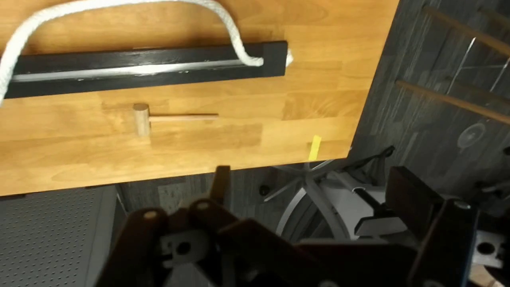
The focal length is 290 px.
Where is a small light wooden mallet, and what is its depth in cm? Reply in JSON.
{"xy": [144, 118], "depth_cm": 60.4}
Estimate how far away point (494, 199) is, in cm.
253.8
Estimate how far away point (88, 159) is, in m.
0.66
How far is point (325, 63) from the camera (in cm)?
66.4
